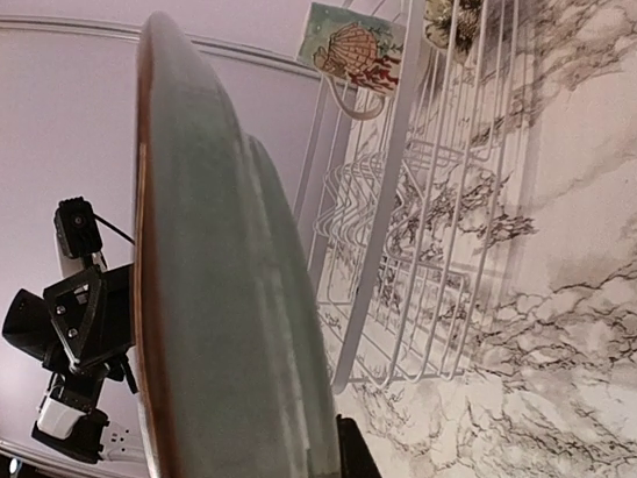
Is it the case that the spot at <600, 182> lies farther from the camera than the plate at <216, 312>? yes
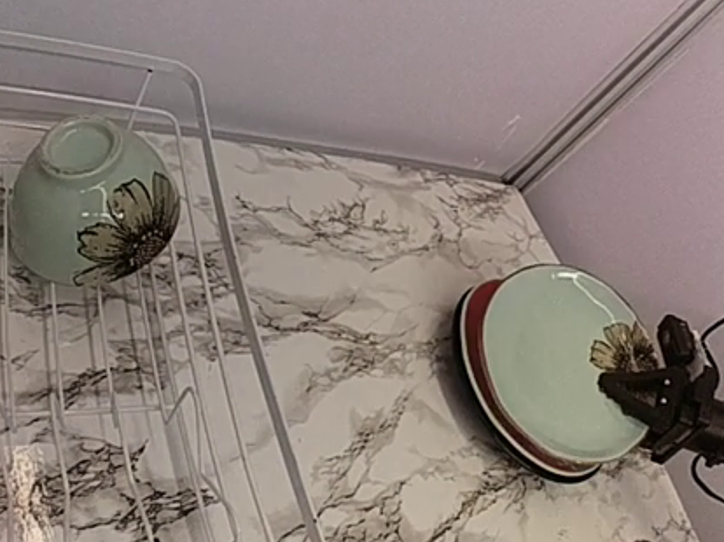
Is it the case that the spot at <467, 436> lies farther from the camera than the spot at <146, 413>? yes
